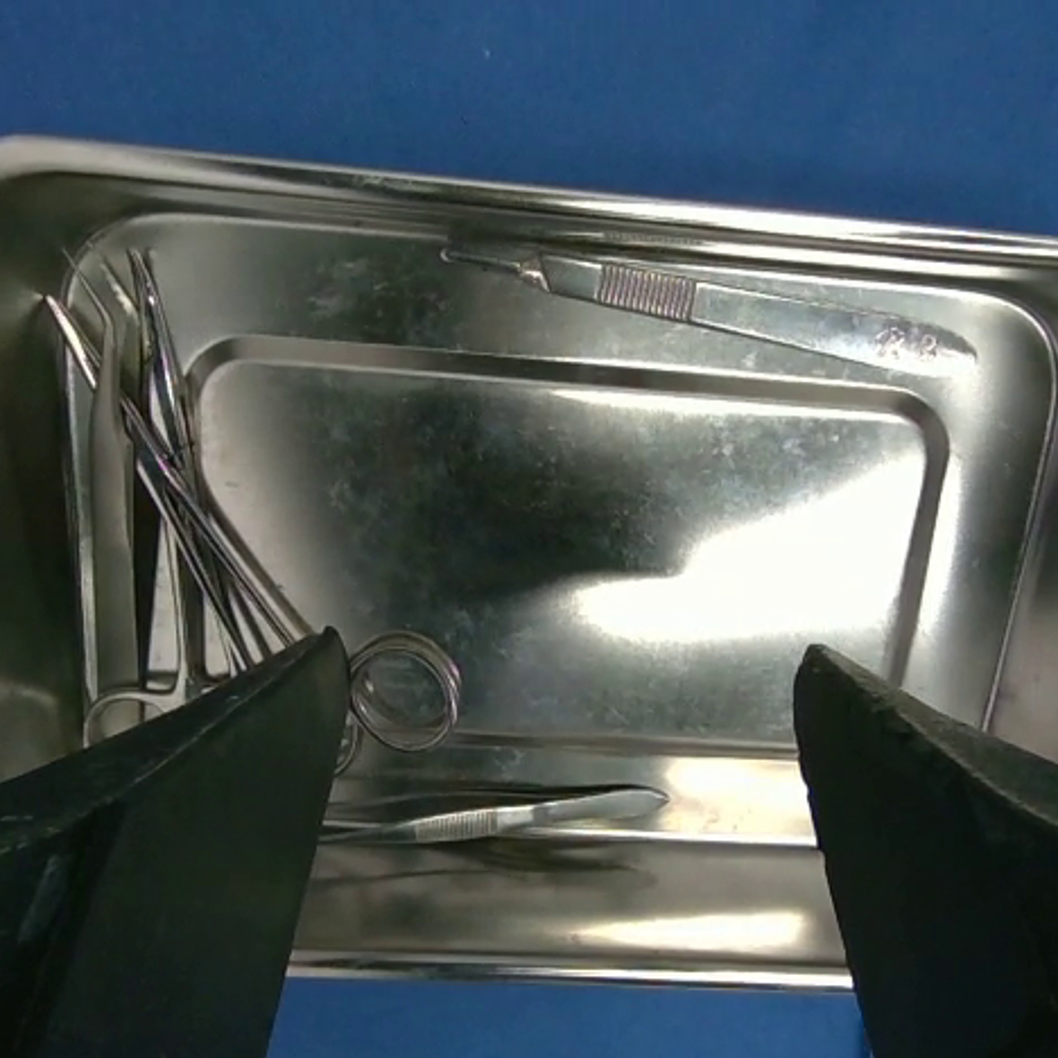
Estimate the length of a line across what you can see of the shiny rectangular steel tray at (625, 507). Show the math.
Actual size ≈ 15.7 cm
Edges: (494, 975), (572, 192)
Size in pixels = √((572 - 494)² + (975 - 192)²) = 787 px
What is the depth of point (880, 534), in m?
0.209
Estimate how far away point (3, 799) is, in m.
0.081
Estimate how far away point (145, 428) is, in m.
0.191
